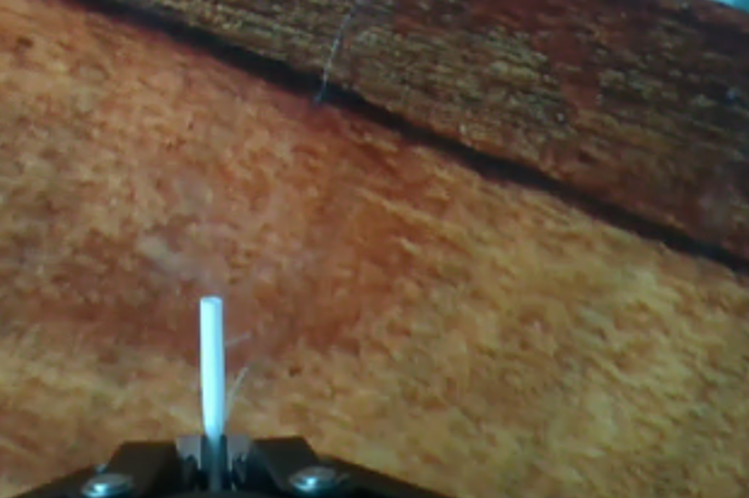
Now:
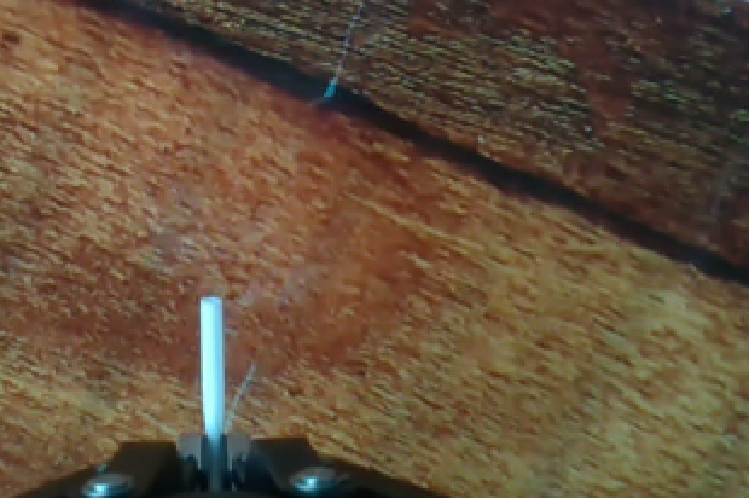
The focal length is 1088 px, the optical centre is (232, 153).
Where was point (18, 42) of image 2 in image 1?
[31, 46]
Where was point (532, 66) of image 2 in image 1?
[508, 59]
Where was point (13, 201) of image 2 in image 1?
[27, 197]
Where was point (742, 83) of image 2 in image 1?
[701, 71]
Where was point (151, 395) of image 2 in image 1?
[158, 379]
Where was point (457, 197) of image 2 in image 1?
[443, 183]
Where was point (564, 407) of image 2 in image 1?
[545, 380]
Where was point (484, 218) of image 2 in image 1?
[467, 203]
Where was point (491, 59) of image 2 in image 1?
[470, 53]
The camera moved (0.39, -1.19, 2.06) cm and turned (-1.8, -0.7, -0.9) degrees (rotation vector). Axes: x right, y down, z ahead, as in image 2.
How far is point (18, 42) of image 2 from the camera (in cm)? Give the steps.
Match in image 1: (31, 46)
Lens distortion: small
With the camera's turn undone = (31, 46) rotated by (1.8, 0.7, 0.9) degrees = (46, 9)
Disparity in y = 9 - 42 = -33 px
Pixels from centre = 9 - 153 = -144 px
Depth = (focal length * move down - pixels from centre * move ahead) / disparity = (1088 * (-1.19) - (-144) * 2.06) / (-33) = (-1294.72 - (-296.64)) / (-33) = -998.08 / (-33) = 30.2 cm
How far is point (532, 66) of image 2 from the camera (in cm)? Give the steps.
Match in image 1: (508, 59)
Lens distortion: small
With the camera's turn undone = (508, 59) rotated by (1.8, 0.7, 0.9) degrees = (525, 29)
Disparity in y = 29 - 66 = -37 px
Pixels from centre = 29 - 153 = -124 px
Depth = (focal length * move down - pixels from centre * move ahead) / disparity = (1088 * (-1.19) - (-124) * 2.06) / (-37) = (-1294.72 - (-255.44)) / (-37) = -1039.28 / (-37) = 28.1 cm
